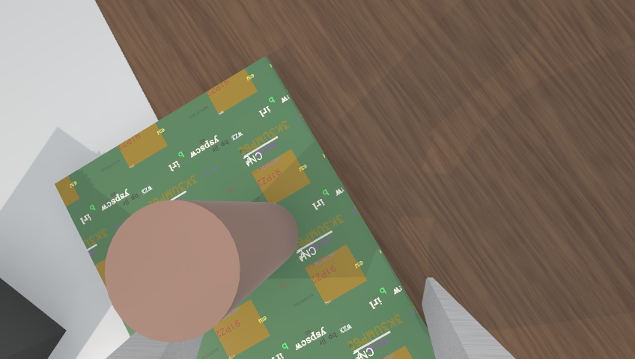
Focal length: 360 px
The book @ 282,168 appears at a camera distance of 16.7 cm.
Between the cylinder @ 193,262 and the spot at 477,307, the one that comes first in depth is the cylinder @ 193,262.
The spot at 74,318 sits 18.1 cm from the camera.
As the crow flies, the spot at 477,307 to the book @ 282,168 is 11.0 cm.
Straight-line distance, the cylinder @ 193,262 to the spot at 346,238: 9.5 cm.
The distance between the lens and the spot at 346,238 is 16.2 cm.
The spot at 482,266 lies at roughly 16.6 cm from the camera.
